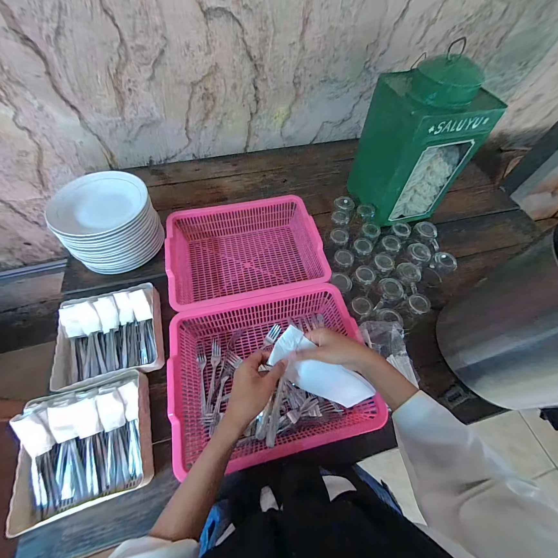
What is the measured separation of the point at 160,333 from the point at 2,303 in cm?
137.2

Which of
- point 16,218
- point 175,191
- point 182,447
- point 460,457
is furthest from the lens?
point 16,218

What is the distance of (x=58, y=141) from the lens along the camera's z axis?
888mm

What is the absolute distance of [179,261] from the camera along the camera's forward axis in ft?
2.264

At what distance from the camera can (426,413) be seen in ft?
1.152

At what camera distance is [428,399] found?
359 millimetres

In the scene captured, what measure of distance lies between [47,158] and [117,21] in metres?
0.551

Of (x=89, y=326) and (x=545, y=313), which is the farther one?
(x=89, y=326)

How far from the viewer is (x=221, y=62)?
2.554 feet

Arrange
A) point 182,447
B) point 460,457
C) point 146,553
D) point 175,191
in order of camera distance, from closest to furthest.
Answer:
point 146,553 → point 460,457 → point 182,447 → point 175,191

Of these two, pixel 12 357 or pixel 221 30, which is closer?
pixel 221 30

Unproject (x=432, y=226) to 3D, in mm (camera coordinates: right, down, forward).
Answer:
(443, -150, 733)

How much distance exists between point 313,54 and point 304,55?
0.032 m

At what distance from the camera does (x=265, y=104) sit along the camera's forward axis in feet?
3.057

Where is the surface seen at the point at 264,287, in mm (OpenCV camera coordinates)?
(-40, 25, 712)

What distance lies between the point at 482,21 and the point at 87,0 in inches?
46.12

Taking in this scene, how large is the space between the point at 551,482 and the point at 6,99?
2447 mm

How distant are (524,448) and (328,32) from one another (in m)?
1.837

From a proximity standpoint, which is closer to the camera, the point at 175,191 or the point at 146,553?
the point at 146,553

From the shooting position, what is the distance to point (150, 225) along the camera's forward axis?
2.255 feet

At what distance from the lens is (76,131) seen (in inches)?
34.09

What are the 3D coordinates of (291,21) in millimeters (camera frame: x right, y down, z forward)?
(36, -742, 730)

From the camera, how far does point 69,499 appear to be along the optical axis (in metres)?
0.465
